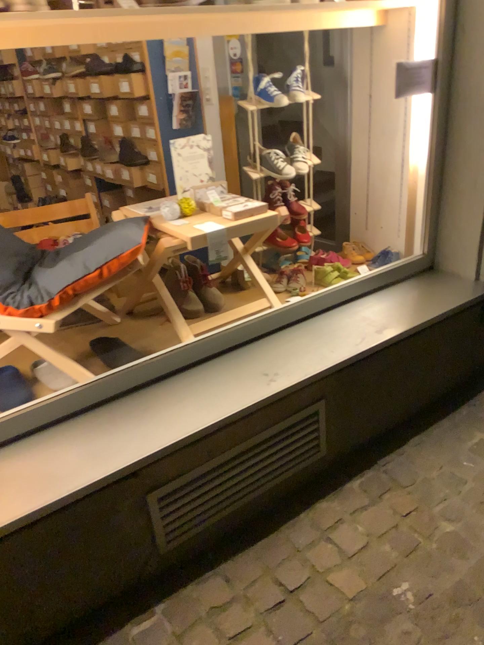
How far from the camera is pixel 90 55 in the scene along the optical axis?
3326 millimetres

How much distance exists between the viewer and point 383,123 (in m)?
2.24

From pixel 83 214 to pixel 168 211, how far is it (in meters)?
0.98

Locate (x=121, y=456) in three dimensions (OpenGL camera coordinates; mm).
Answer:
(-302, -354, -1339)

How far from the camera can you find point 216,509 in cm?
158

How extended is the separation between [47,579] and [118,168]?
2.71 m

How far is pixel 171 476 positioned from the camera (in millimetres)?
1431

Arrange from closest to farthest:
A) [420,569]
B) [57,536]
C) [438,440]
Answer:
[57,536]
[420,569]
[438,440]

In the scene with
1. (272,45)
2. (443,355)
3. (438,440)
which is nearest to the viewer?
(438,440)

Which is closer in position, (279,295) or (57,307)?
(57,307)

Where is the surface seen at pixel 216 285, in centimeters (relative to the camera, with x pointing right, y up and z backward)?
(-10, 13, -228)

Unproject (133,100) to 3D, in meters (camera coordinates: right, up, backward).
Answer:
(-0.64, 1.27, -3.15)

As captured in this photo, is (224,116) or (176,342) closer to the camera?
(176,342)

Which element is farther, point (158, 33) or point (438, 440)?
point (438, 440)

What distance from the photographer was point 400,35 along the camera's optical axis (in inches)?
80.2

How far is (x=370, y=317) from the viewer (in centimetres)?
191

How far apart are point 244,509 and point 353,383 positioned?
53 centimetres

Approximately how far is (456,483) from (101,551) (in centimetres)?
112

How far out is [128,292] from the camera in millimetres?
2074

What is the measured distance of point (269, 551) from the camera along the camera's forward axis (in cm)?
155

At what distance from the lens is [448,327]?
6.57ft

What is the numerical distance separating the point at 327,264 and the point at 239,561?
4.23 feet

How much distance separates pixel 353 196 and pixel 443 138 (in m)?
0.50
